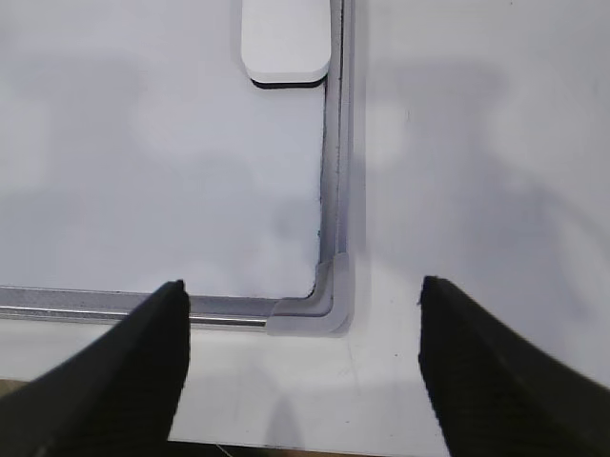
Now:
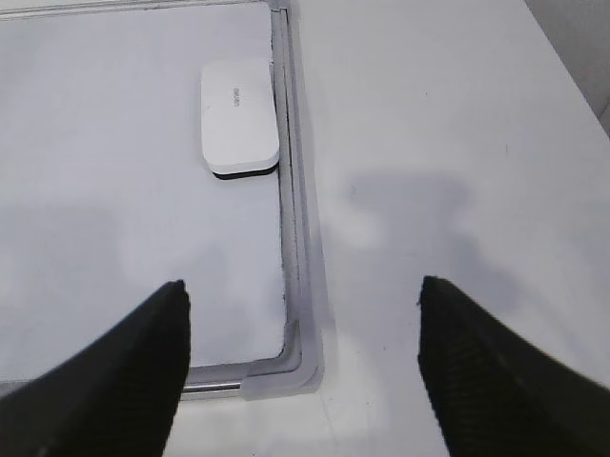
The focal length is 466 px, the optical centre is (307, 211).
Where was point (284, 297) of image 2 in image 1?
[319, 233]
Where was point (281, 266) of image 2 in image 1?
[319, 198]
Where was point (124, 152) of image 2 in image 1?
[153, 43]
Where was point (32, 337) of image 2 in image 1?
[55, 245]
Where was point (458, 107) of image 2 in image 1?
[548, 21]
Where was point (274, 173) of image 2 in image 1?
[321, 87]
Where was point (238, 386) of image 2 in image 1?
[264, 323]
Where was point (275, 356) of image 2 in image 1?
[304, 296]
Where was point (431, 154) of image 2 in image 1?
[506, 80]
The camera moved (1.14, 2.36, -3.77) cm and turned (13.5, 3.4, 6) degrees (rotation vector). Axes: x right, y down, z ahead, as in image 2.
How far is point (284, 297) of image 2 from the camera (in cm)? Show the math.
In image 1: (319, 233)
Lens distortion: small
Corrected for the turn = (319, 233) rotated by (-13.5, -3.4, -6) degrees = (299, 346)
Parallax in y = 346 - 297 = 49 px
Pixels from centre = 346 - 211 = 135 px
Depth = (focal length * move down - pixels from centre * move ahead) / parallax = (466 * 2.36 - 135 * (-3.77)) / 49 = (1099.76 - (-508.95)) / 49 = 1608.71 / 49 = 32.8 cm
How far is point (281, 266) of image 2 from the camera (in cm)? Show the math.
In image 1: (319, 198)
Lens distortion: small
Corrected for the turn = (319, 198) rotated by (-13.5, -3.4, -6) degrees = (296, 309)
Parallax in y = 309 - 266 = 43 px
Pixels from centre = 309 - 211 = 98 px
Depth = (focal length * move down - pixels from centre * move ahead) / parallax = (466 * 2.36 - 98 * (-3.77)) / 43 = (1099.76 - (-369.46)) / 43 = 1469.22 / 43 = 34.2 cm
